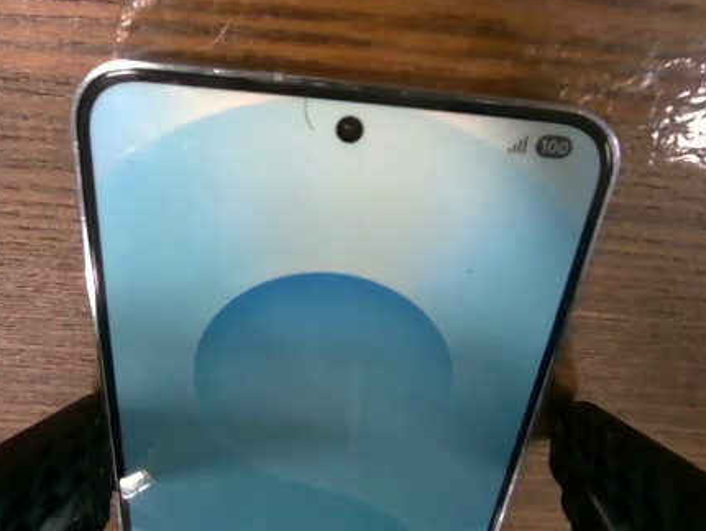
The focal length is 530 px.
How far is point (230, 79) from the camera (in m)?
0.070
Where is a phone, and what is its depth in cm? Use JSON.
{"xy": [339, 226], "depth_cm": 7.4}
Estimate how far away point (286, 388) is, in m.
0.085
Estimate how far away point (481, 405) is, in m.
0.088
